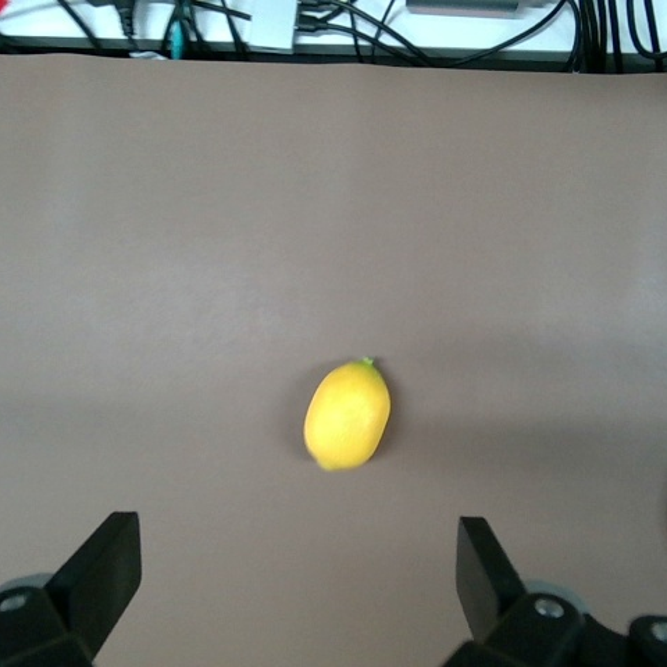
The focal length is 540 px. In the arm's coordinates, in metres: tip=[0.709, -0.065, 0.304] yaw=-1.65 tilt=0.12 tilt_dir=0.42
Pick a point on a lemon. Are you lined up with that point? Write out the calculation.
Lemon: at (349, 409)
Where the gripper would land: (339, 426)
Error right in the image ≈ 0.008 m
Error up in the image ≈ 0.013 m
Image right, in the arm's axes = (cos(yaw), sin(yaw)) = (cos(-1.65), sin(-1.65)) = (-0.079, -0.997)
Image up, in the arm's axes = (-sin(yaw), cos(yaw)) = (0.997, -0.079)
Move = error right × image right + error up × image up = 0.008 × (-0.079, -0.997) + 0.013 × (0.997, -0.079) = (0.012, -0.009) m
New position = tip + move = (0.709, -0.065) + (0.012, -0.009) = (0.721, -0.074) m
Length of the move = √(0.012² + (-0.009)²) = 0.015 m
Lined up (within 0.02 m)? 0.015 < 0.02, so yes
